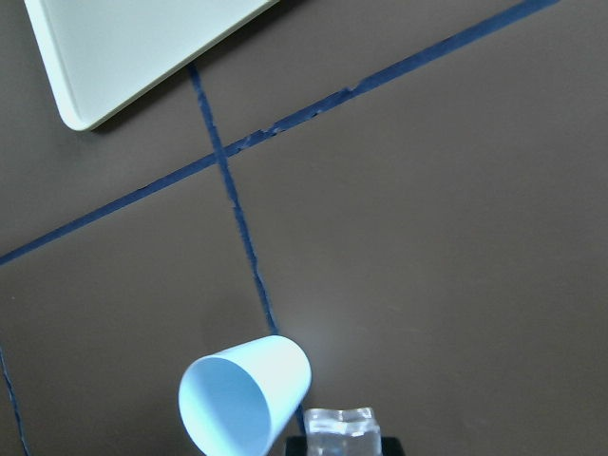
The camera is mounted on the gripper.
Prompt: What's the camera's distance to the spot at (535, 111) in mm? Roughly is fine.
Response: 280 mm

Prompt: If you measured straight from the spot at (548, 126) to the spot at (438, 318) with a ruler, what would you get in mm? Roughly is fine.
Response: 147 mm

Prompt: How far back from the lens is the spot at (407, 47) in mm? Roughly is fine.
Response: 311 mm

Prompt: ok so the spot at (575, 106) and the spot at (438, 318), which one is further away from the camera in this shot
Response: The spot at (438, 318)

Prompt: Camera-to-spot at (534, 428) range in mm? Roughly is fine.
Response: 292 mm

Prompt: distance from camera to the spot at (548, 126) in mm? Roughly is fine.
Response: 277 mm

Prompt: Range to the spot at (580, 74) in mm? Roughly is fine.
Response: 268 mm

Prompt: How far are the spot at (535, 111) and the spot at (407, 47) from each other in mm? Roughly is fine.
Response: 97 mm

